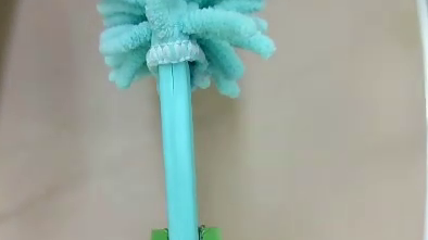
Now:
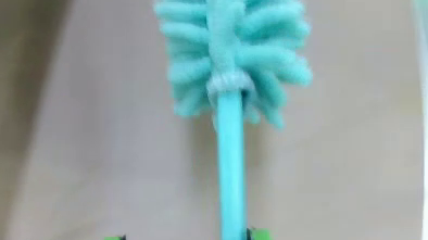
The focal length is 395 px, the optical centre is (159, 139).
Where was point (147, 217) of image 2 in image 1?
[126, 169]
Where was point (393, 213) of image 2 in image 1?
[394, 153]
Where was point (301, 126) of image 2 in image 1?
[289, 61]
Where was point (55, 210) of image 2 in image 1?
[30, 169]
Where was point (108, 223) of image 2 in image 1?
[85, 178]
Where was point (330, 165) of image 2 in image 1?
[323, 103]
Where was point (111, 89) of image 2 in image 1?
[79, 34]
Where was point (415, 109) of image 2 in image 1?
[413, 40]
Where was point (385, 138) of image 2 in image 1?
[381, 72]
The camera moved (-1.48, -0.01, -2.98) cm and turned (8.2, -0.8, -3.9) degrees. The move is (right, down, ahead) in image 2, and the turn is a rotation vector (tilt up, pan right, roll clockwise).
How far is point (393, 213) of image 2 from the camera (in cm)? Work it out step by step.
Same point in image 1: (394, 153)
Lens distortion: too large to triangulate
Depth by eye ~ 32.3 cm
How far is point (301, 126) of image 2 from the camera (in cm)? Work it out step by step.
Same point in image 1: (289, 61)
Lens distortion: too large to triangulate
Depth by eye ~ 35.7 cm
